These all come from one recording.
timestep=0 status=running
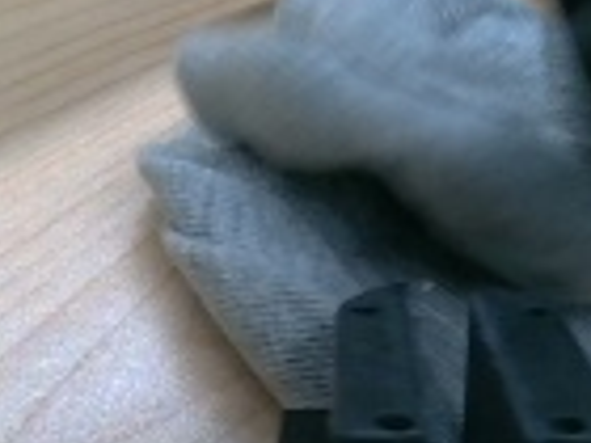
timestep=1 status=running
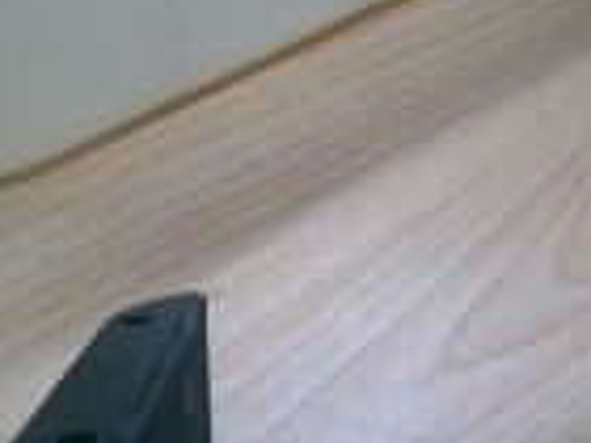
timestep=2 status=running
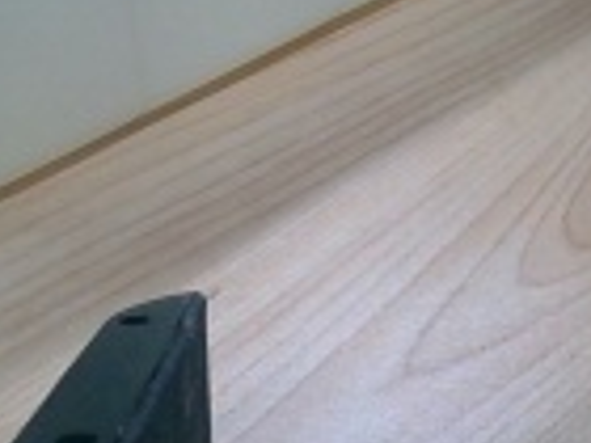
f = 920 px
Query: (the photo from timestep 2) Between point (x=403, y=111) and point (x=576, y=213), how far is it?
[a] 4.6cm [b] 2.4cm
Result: a
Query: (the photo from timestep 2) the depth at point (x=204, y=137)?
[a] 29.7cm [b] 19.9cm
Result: b
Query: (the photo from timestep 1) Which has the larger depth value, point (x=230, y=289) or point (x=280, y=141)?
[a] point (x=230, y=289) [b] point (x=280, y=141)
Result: b
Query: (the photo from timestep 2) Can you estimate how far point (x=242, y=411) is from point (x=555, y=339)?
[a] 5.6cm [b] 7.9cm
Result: a
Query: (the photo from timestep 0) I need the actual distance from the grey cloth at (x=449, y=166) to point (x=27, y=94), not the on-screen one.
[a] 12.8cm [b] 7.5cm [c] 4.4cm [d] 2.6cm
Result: b
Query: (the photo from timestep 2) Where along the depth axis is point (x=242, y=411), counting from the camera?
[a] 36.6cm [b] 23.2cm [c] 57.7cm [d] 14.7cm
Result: d
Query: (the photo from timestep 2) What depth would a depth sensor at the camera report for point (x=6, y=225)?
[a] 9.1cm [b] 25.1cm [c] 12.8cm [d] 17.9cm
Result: d
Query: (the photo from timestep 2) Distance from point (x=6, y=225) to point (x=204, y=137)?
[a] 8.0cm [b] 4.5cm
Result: b
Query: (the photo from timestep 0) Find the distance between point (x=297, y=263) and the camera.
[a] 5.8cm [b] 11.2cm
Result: b
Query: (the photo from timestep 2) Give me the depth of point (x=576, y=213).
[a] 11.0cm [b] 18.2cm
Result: b
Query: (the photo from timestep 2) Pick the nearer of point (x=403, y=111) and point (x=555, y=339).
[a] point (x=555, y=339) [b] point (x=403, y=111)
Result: a
